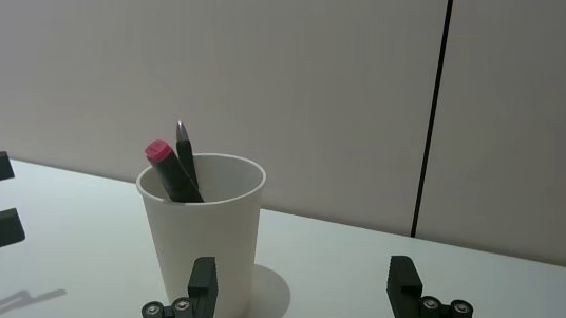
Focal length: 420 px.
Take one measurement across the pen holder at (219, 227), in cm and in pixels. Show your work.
True size ≈ 13.0 cm
Opposite edges: (194, 155), (238, 317)
Size in pixels = √((238 − 194)² + (317 − 155)²) = 168 px
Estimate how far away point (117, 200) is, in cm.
50.5
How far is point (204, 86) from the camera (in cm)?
46.1
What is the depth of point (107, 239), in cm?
42.2
